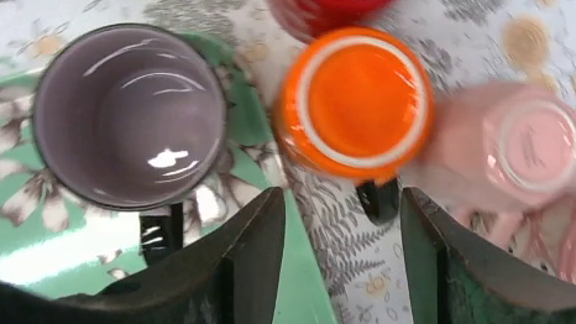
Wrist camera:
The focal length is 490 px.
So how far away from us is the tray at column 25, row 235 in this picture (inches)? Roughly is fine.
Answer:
about 12in
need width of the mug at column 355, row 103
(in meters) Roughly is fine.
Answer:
about 0.08m
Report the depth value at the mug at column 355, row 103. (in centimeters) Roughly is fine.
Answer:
about 26cm
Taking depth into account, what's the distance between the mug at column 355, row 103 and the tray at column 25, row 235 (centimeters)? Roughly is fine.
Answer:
about 22cm
